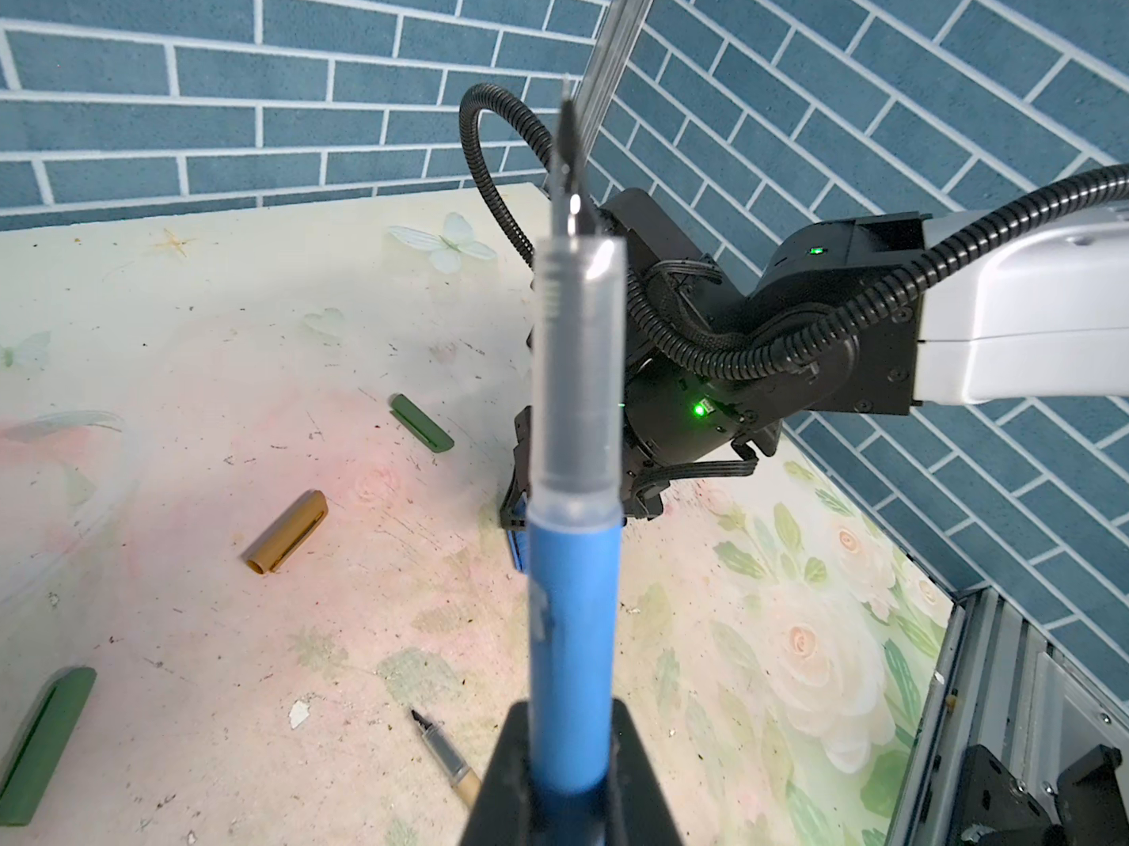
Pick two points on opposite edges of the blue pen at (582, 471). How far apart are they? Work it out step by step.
True size ~ 1.1 cm
Endpoints: (530, 471), (619, 472)
Size in the image = sqrt((619 - 530)**2 + (472 - 471)**2) = 89 px
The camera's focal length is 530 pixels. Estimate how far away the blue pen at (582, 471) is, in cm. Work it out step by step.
Depth = focal length * true size / size in the image = 530 * 1.1 / 89 = 6.6 cm
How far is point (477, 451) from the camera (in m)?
0.44
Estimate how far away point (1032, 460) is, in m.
0.54
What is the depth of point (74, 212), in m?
0.42
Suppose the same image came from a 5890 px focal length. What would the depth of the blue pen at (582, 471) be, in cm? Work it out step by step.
Depth = focal length * true size / size in the image = 5890 * 1.1 / 89 = 72.8 cm
